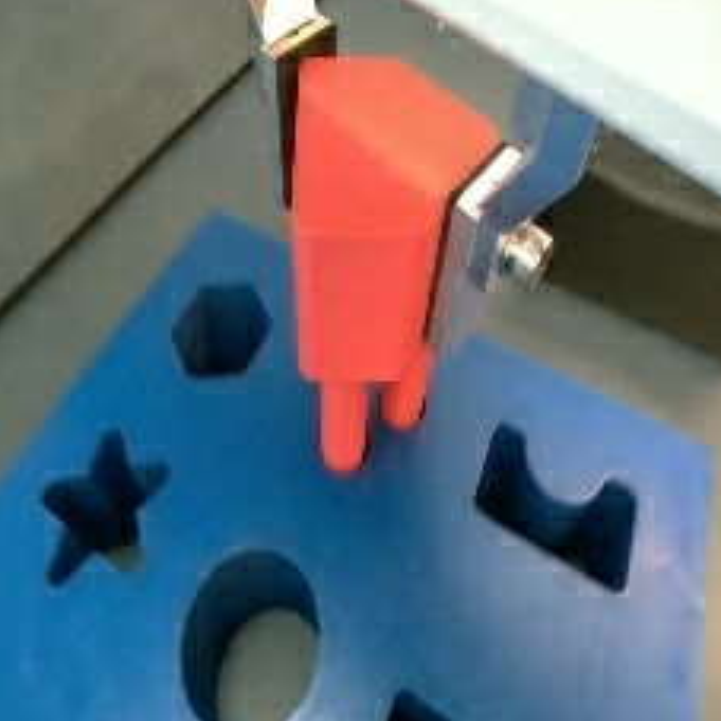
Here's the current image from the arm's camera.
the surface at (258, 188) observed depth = 33.3 centimetres.
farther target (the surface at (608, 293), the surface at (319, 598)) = The surface at (608, 293).
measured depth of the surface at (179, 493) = 17.5 centimetres.
